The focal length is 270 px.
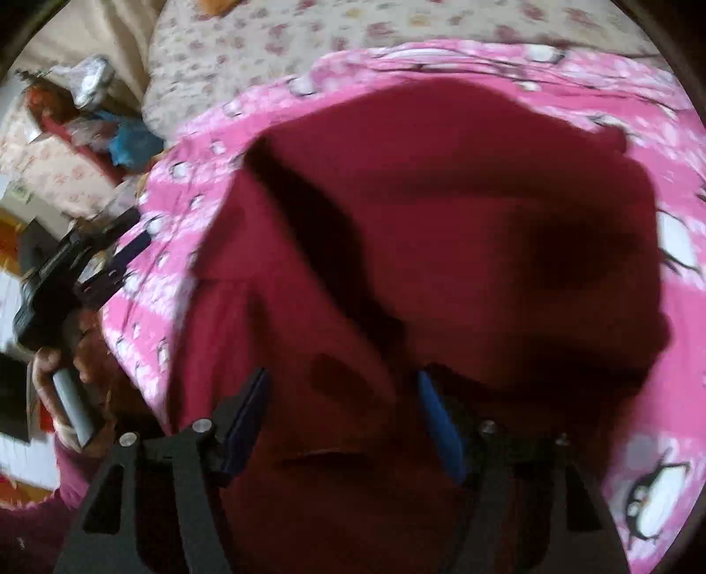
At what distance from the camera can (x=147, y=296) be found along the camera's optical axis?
1.340 feet

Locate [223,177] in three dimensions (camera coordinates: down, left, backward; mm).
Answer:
(-236, 223, -441)

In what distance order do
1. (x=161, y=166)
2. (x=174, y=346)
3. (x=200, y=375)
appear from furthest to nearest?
(x=161, y=166) → (x=174, y=346) → (x=200, y=375)

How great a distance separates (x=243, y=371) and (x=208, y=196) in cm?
40.9

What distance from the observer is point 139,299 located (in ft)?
1.434

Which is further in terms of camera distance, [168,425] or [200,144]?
[200,144]

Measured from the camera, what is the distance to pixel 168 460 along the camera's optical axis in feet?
0.194

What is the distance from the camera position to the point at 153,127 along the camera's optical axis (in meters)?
0.612

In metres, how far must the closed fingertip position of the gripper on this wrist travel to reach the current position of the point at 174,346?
0.241

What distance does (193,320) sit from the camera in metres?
0.247

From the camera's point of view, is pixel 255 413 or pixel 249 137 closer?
pixel 255 413

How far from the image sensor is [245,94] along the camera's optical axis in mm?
348

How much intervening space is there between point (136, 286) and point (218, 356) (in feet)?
1.411

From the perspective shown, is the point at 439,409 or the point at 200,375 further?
the point at 200,375

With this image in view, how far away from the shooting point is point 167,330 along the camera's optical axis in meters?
0.298

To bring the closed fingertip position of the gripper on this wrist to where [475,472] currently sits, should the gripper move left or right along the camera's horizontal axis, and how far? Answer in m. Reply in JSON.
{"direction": "right", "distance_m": 0.036}

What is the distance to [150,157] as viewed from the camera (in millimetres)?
784

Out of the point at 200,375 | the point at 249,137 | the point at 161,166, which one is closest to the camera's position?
the point at 200,375

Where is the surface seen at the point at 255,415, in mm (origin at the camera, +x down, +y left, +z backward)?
(43, 32, -92)

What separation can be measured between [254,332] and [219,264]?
8.9 centimetres

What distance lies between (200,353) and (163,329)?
14.4cm

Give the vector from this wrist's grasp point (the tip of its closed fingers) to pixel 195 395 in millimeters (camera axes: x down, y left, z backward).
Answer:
(47, 131, -78)

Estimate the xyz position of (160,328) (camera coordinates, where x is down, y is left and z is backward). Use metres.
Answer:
(0.037, 0.251, -0.315)

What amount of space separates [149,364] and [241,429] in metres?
0.340

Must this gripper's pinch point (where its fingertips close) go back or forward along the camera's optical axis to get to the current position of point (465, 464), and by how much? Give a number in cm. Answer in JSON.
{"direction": "back", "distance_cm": 6.9}

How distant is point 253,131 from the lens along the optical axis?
1.342 ft

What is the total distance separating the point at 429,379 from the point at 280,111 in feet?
1.423
